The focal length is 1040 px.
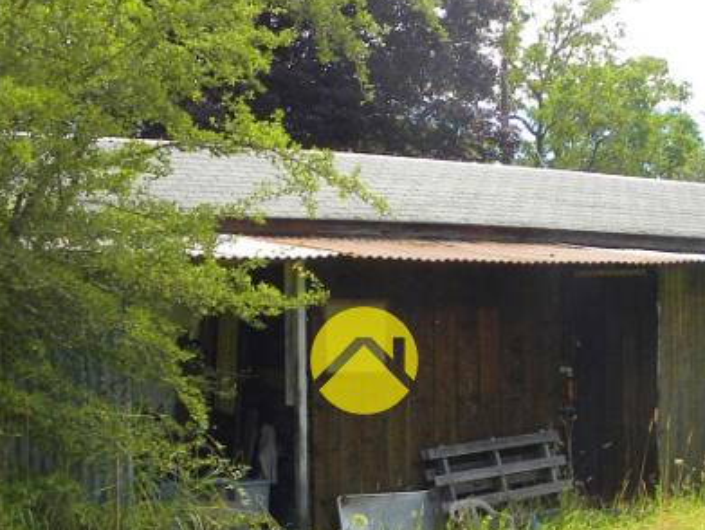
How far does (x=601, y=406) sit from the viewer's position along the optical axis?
9199 mm

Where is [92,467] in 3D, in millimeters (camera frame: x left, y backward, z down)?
(1470, -5807, 1153)

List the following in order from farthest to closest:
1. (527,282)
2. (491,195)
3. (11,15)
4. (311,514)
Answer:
(491,195), (527,282), (311,514), (11,15)

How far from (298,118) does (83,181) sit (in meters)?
14.8

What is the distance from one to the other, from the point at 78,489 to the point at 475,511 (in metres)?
3.43

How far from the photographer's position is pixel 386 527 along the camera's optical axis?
7.44m

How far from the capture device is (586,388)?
30.6 feet

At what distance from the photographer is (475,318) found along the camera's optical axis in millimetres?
8492

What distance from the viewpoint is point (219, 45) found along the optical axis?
5220 mm

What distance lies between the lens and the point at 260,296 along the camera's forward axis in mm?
5440

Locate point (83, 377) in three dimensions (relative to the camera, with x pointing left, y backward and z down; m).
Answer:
(1.44, -5.55, 0.61)

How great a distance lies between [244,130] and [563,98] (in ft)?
80.1

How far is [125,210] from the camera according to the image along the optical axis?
17.3 feet

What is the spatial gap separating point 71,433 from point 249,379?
3.17 m

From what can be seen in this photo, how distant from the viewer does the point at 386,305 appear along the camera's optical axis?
7986 mm

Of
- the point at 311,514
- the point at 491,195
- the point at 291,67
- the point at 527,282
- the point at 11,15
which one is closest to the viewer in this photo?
the point at 11,15

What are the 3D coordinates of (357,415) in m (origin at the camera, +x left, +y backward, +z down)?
(-0.04, -7.65, 1.13)

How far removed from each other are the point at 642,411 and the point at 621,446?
0.41 m

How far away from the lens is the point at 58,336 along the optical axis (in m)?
5.26

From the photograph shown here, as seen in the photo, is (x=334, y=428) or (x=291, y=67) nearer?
(x=334, y=428)

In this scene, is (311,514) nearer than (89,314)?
No

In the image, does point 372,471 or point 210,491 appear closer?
point 210,491

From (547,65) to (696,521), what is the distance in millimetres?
24604
